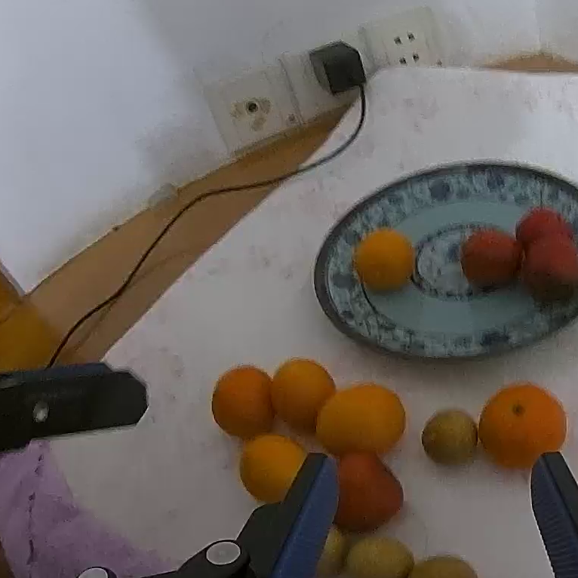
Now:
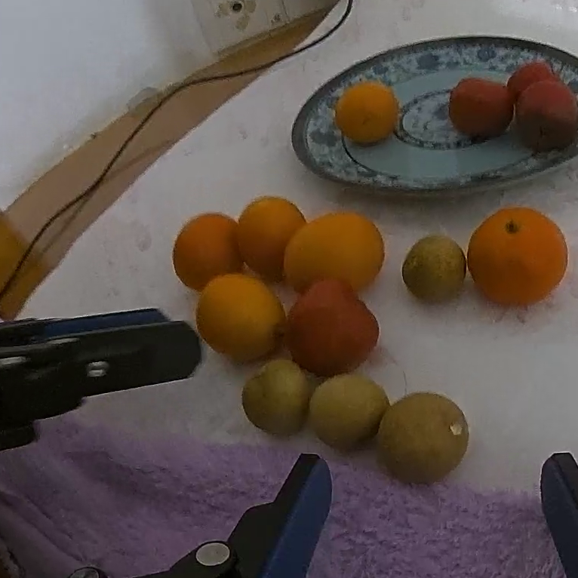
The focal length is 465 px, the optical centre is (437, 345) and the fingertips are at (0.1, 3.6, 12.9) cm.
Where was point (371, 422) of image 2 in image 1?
[399, 576]
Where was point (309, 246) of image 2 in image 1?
[340, 417]
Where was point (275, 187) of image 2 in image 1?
[302, 336]
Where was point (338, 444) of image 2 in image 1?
out of view
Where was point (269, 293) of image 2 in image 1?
[301, 450]
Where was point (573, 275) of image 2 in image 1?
[571, 439]
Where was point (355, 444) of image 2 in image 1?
out of view
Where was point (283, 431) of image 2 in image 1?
[322, 574]
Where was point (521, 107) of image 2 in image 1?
[528, 261]
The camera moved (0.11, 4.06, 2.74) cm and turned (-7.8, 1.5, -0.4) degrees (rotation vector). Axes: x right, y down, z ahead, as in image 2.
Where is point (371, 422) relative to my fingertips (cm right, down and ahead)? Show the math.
Same point in image 1: (399, 576)
Lens distortion: too large to triangulate
Depth ≈ 13.7 cm
Right of the camera = (x − centre x) × depth ÷ focal length = (371 − 437) × 13.7 ÷ 465 = -1.9 cm
Down from the camera = (y − centre y) × depth ÷ focal length = (422 − 345) × 13.7 ÷ 465 = 2.3 cm
From the fingertips = (right, down, depth) − fingertips = (-1.9, 2.3, 13.7) − (0.1, 3.6, 12.9) = (-2.0, -1.3, 0.8) cm
Between the fingers? maybe
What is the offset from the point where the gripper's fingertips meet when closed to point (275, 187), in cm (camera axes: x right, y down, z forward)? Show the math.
Same point in image 1: (302, 336)
Lens distortion: too large to triangulate
Depth ≈ 23.4 cm
Right of the camera ≈ -8.9 cm
Down from the camera ≈ -8.7 cm
From the fingertips = (right, down, depth) − fingertips = (-8.9, -8.7, 23.4) − (0.1, 3.6, 12.9) = (-9.0, -12.3, 10.5) cm
Between the fingers? no
